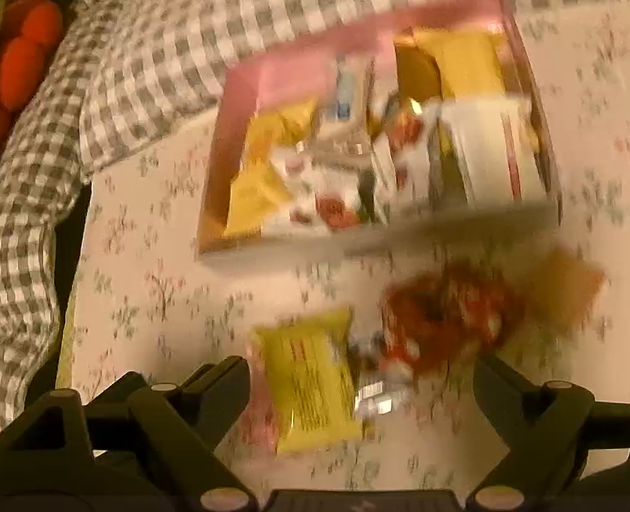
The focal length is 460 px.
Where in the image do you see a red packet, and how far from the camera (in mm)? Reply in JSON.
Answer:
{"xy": [447, 315], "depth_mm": 250}

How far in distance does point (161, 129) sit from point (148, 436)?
439 mm

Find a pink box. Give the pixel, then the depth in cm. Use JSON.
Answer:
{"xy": [297, 59], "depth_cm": 38.8}

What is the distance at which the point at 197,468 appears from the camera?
0.213 ft

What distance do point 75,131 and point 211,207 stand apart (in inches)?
12.11

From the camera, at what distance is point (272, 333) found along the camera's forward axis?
276mm

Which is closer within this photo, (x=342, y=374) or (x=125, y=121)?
(x=342, y=374)

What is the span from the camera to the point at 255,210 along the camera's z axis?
32.8cm

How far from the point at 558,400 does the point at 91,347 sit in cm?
42.7

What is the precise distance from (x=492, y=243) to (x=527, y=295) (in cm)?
4.1

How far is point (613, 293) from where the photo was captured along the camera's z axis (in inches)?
9.00

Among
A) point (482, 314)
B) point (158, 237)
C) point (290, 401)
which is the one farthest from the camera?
point (158, 237)

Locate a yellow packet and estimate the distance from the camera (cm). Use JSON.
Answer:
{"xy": [312, 378], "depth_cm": 26.2}

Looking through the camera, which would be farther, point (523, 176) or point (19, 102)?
point (19, 102)

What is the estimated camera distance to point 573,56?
292 millimetres

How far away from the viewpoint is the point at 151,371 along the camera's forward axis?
0.365 metres

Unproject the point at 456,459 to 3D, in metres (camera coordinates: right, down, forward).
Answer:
(0.079, 0.117, 0.241)

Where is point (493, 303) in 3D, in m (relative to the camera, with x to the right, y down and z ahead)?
(0.093, 0.025, 0.231)

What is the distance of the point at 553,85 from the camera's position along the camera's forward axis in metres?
0.292

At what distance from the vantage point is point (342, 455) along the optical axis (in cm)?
27.5
